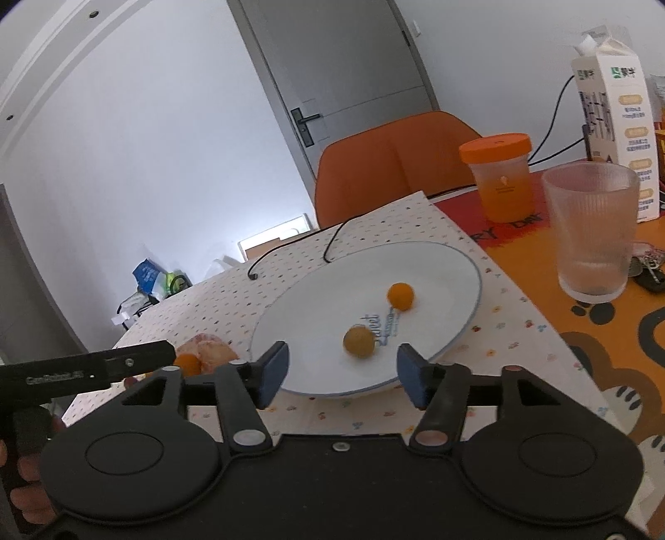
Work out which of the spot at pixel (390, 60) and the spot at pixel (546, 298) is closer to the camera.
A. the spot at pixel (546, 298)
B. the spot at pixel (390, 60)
A. the spot at pixel (546, 298)
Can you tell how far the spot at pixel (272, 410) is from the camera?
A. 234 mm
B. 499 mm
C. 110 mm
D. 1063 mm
A. 234 mm
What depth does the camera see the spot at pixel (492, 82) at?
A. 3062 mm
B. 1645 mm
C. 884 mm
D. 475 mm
C. 884 mm
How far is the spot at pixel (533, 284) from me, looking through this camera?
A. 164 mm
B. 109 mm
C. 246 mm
C. 246 mm
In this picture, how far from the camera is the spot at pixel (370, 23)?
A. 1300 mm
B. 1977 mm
A. 1300 mm
